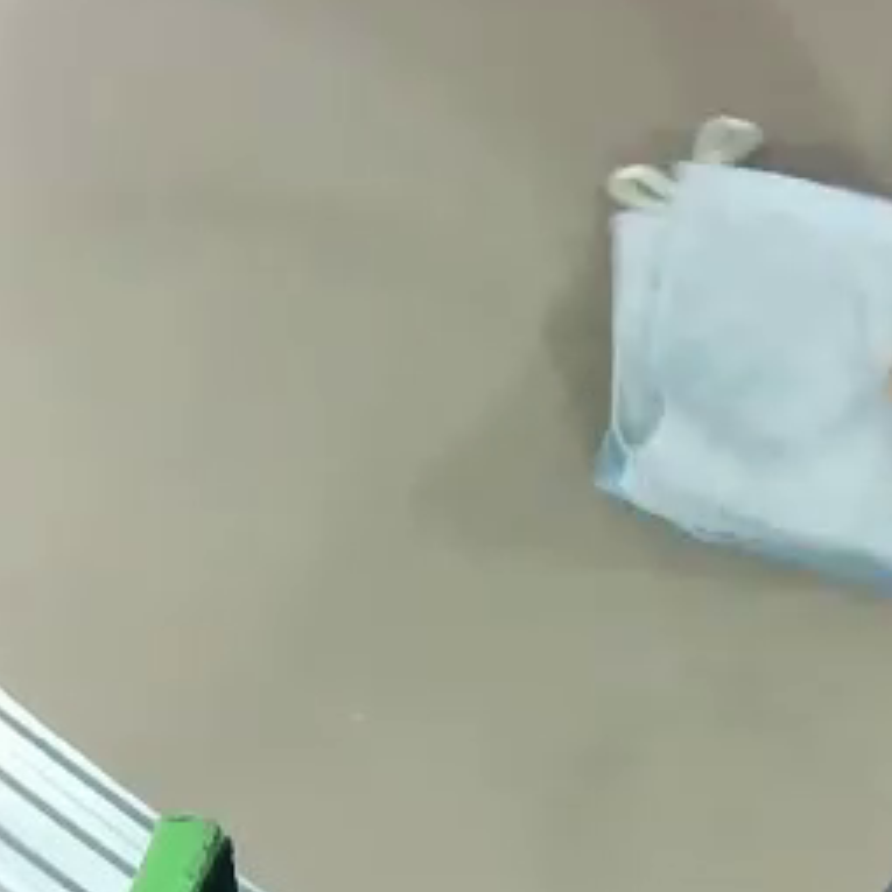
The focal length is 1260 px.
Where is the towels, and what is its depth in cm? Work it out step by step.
Position in the image: (785, 369)
Opposite edges: (744, 547), (828, 186)
Apparent size = √((828 - 744)² + (547 - 186)²) = 371 px
Physical size ≈ 17.8 cm
Depth = focal length · physical size / apparent size = 1260 · 17.8 / 371 = 60.5 cm
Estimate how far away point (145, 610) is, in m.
0.566
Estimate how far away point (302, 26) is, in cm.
59.6
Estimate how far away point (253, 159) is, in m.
0.588
